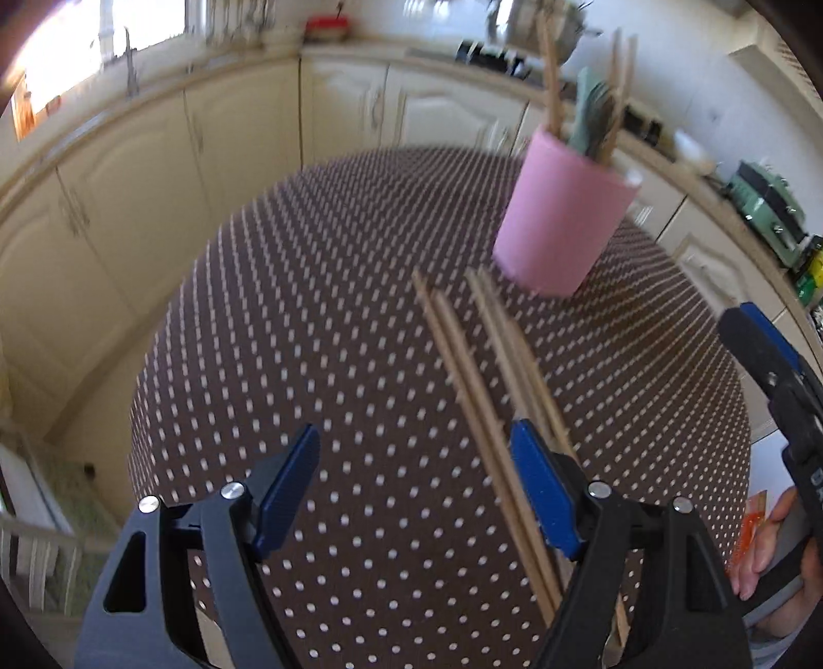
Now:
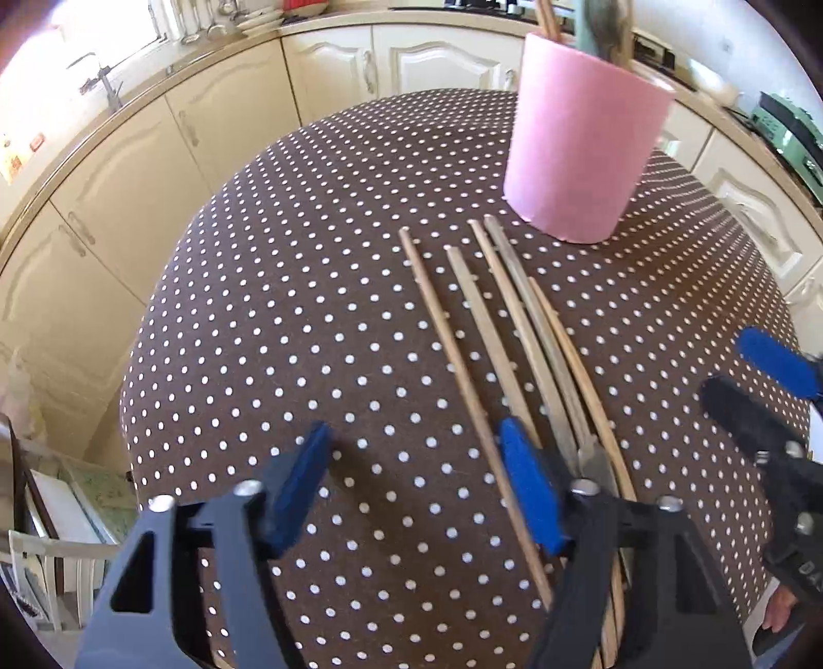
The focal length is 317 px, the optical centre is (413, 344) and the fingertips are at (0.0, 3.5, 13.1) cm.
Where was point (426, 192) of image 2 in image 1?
[433, 242]
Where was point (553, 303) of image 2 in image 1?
[527, 341]
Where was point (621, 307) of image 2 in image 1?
[580, 347]
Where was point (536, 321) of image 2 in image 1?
[513, 353]
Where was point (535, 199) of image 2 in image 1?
[519, 260]
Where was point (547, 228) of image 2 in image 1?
[526, 283]
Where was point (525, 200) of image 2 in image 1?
[511, 261]
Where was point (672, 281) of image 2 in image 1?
[625, 330]
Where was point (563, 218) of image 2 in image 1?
[540, 276]
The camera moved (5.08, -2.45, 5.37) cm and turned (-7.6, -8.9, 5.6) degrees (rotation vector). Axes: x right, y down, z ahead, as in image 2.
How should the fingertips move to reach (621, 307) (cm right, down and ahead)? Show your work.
Same point in image 1: (580, 347)
Lens distortion: too large to triangulate
Depth by eye ≈ 13.9 cm
Right of the camera ≈ 10.8 cm
Down from the camera ≈ -1.9 cm
From the fingertips = (right, down, depth) − fingertips = (10.8, -1.9, 13.9) − (0.0, 3.5, 13.1) = (10.8, -5.4, 0.8) cm
If I closed now, would that point be between the fingertips? no
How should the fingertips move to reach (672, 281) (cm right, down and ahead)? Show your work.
Same point in image 1: (625, 330)
Lens distortion: too large to triangulate
Depth by eye ≈ 14.5 cm
Right of the camera ≈ 16.0 cm
Down from the camera ≈ -3.9 cm
From the fingertips = (right, down, depth) − fingertips = (16.0, -3.9, 14.5) − (0.0, 3.5, 13.1) = (16.0, -7.4, 1.4) cm
If I closed now, would that point be between the fingertips? no
